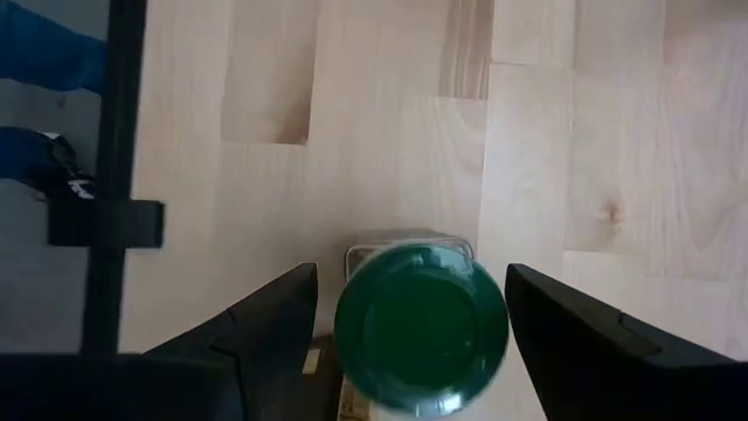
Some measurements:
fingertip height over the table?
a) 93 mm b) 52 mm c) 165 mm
a)
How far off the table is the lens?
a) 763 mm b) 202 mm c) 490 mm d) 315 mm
b)
